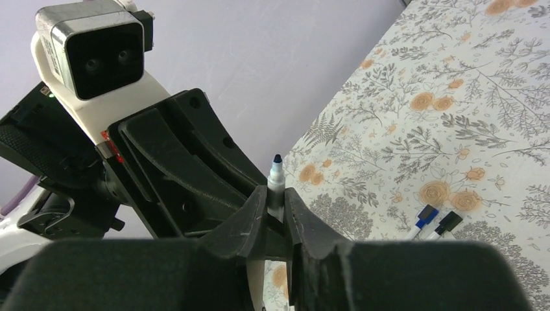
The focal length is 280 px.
Input: With depth measured from the camera, does `depth(the blue cap at (429, 213)) < depth(the white pen at (275, 178))` hold?
(a) no
(b) yes
Output: a
Input: If the picture were mirrored horizontally, on which side of the white pen at (275, 178) would the blue cap at (429, 213) show up, left or right?
(a) left
(b) right
Output: a
Input: If a cloth is pulled across the picture starting from the left edge, which gets covered first: the blue cap at (429, 213) or the white pen at (275, 178)?
(a) the white pen
(b) the blue cap
Output: a
Input: For an observer way out past the blue cap at (429, 213) and the white pen at (275, 178), facing the camera, which would be the foreground object, the white pen at (275, 178) or the blue cap at (429, 213)?
(a) the blue cap
(b) the white pen
Output: a
